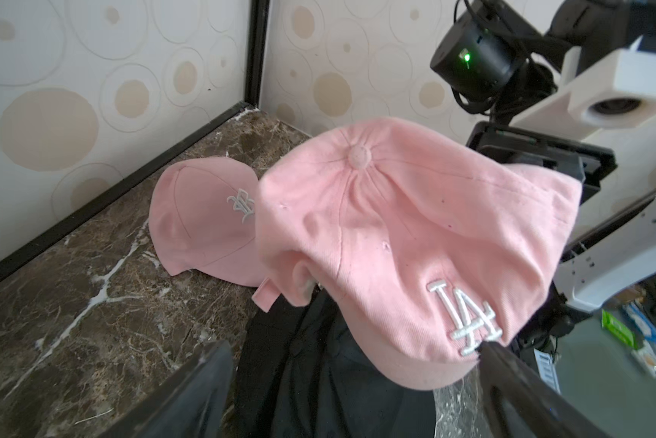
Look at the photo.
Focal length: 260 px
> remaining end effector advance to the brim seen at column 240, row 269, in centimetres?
Approx. 24.6 centimetres.
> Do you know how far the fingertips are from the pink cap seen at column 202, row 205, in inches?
Approx. 13.5 inches.
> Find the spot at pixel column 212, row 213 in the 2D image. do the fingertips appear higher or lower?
Lower.
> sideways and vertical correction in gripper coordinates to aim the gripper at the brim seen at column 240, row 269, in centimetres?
Left: 17.1 centimetres; down: 16.5 centimetres.
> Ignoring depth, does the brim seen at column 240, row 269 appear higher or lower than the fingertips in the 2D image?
Higher.
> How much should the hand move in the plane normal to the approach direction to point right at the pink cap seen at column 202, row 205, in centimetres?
Left: 21.1 centimetres; down: 7.1 centimetres.
